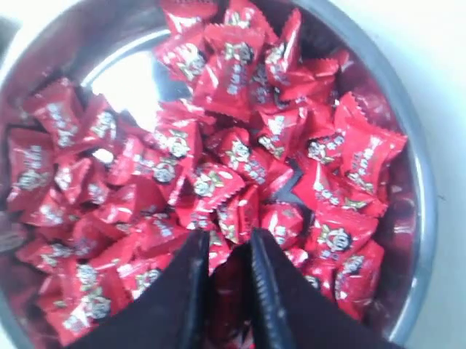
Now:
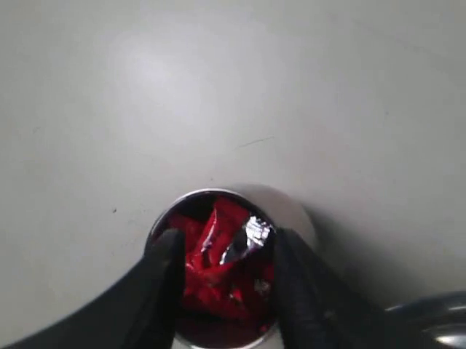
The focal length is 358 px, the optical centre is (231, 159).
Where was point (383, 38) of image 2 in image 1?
out of view
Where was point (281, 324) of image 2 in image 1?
on the gripper
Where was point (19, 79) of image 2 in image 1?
out of view
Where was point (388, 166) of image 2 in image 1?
out of view
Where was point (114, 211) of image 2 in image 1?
out of view
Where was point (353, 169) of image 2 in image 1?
out of view
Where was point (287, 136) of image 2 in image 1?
out of view
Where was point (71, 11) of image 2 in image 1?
out of view
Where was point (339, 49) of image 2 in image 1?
out of view
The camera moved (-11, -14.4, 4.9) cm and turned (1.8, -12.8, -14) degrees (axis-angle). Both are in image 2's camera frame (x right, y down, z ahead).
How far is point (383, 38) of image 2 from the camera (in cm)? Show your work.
Same point in image 1: out of view, so can't triangulate
Estimated depth ≈ 20.4 cm
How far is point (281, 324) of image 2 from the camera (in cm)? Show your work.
Same point in image 1: it moves with the camera, so can't triangulate
Estimated depth ≈ 10.7 cm
